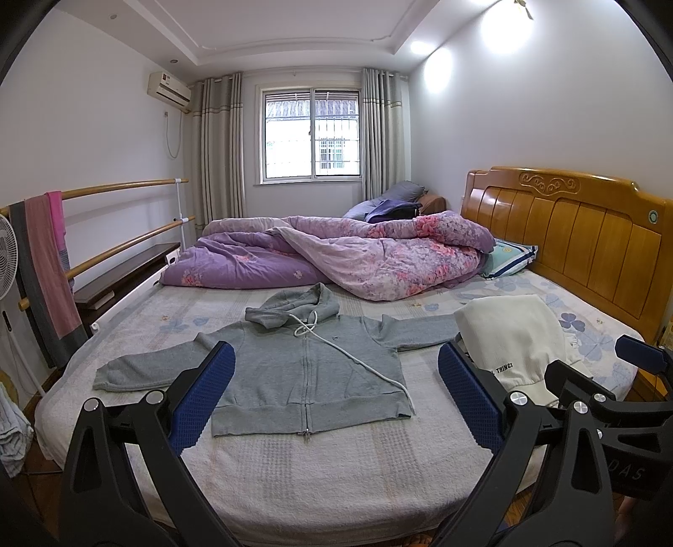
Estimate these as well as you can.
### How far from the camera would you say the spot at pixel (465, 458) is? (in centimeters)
Around 33.0 centimeters.

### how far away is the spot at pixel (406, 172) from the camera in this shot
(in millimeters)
3206 millimeters from the camera.

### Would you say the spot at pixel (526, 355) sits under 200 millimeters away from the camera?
no

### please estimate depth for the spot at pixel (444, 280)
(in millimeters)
Its depth is about 1011 millimeters.

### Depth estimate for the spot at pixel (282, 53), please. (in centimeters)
Somewhere near 211.7 centimeters.

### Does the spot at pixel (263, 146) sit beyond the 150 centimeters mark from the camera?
yes

